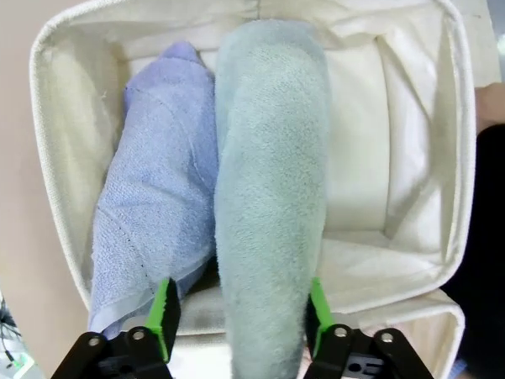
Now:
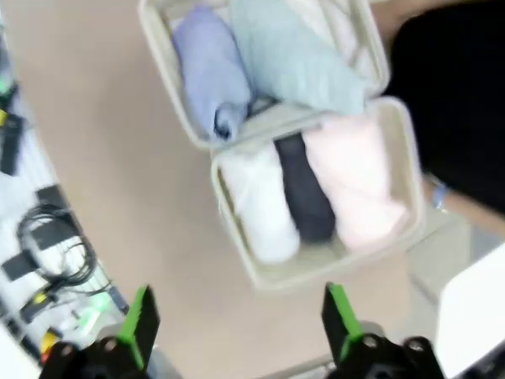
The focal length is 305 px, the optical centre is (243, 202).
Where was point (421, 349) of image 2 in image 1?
on the gripper
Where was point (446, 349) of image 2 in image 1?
out of view
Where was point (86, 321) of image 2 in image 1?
[22, 364]
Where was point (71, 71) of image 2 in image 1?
[3, 107]
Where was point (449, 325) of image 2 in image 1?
out of view
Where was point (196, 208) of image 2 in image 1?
hidden
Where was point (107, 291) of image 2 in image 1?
hidden
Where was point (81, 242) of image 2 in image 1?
hidden
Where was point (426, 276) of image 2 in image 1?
hidden
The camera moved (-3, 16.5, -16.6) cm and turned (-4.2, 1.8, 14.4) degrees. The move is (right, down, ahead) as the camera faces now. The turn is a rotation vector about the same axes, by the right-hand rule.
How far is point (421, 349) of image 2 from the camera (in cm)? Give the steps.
Match in image 1: it moves with the camera, so can't triangulate
Estimated depth ≈ 8.4 cm
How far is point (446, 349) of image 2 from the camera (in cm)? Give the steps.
Match in image 1: out of view, so can't triangulate
Estimated depth ≈ 78.0 cm
